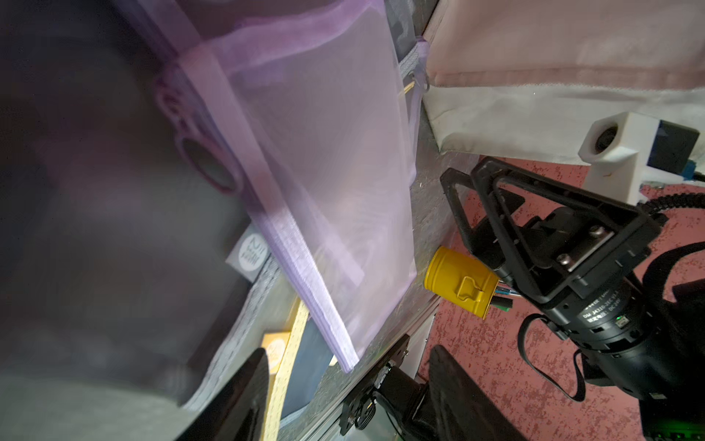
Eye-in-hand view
- side offset the bag at (552, 115): right: 192 mm
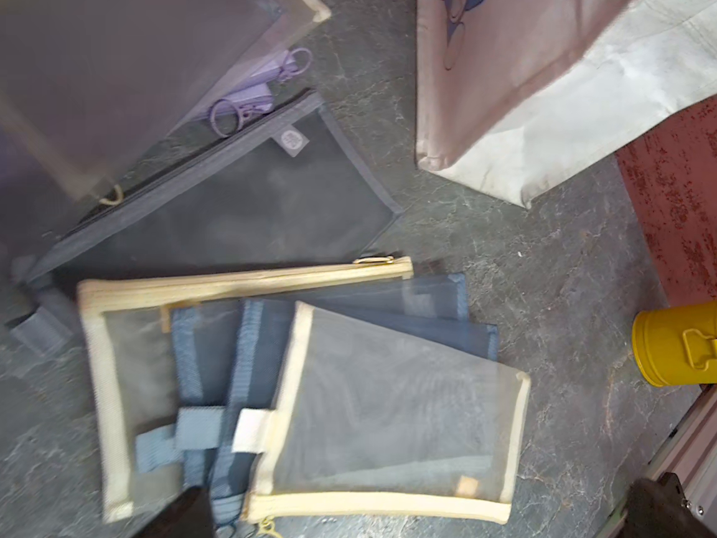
- side offset the canvas bag at (590, 57): right: 113 mm
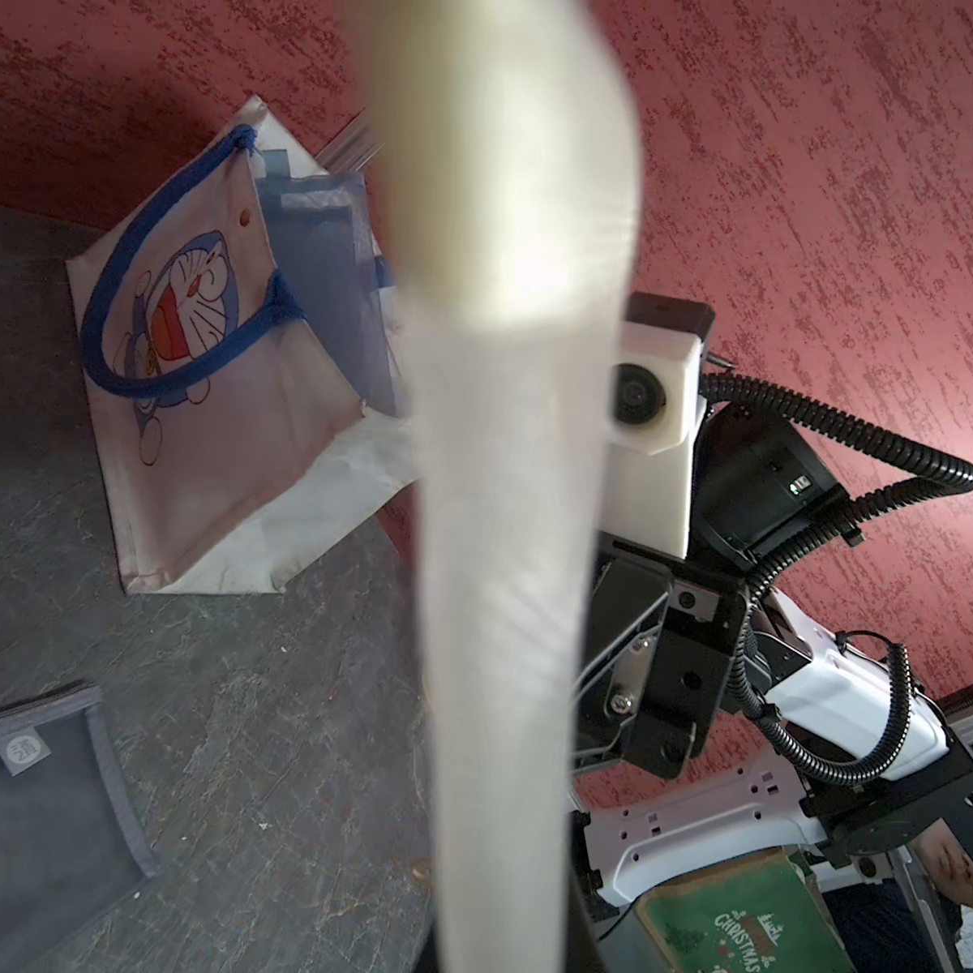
- side offset the canvas bag at (225, 472): left: 205 mm
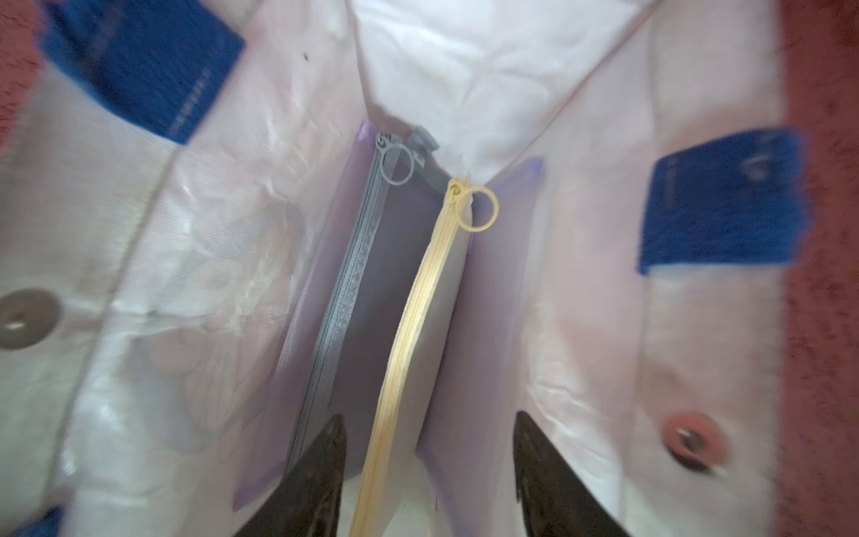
- side offset the grey pouch at (353, 279): left: 47 mm
